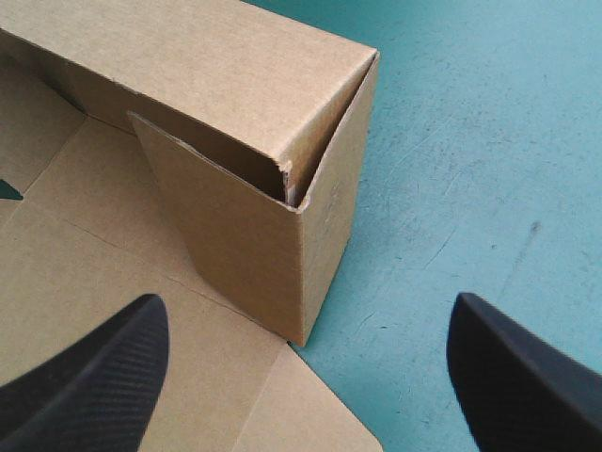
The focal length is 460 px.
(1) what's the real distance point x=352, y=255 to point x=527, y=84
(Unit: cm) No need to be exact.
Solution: 22 cm
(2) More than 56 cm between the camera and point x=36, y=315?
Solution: no
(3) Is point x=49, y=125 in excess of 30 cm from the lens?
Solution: yes
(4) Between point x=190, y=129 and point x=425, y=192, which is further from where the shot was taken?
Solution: point x=425, y=192
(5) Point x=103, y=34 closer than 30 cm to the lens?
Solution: yes
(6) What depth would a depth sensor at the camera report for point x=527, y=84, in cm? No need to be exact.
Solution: 42 cm
